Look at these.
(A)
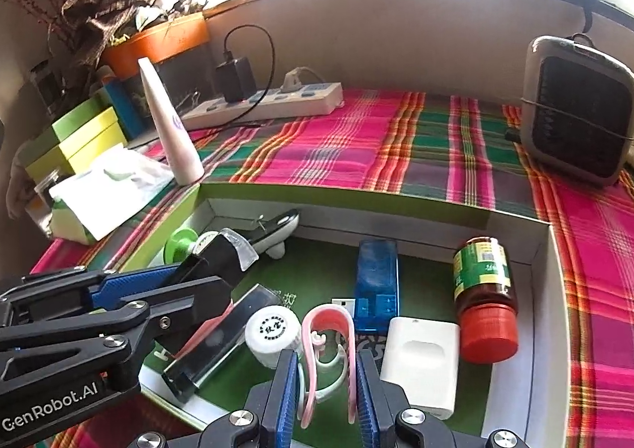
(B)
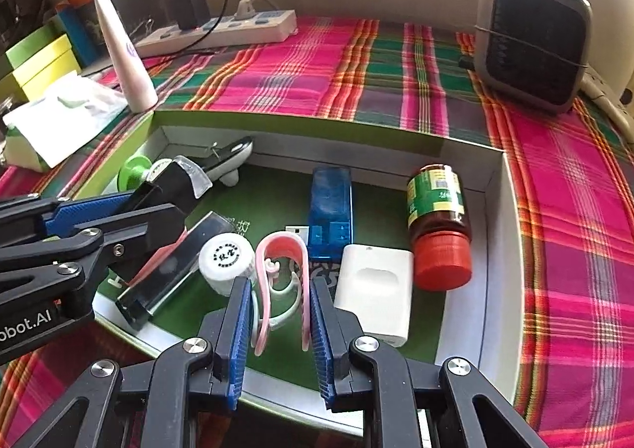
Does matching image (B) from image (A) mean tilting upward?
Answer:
no
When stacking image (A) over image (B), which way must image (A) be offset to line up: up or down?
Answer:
up
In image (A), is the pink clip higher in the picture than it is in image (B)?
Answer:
no
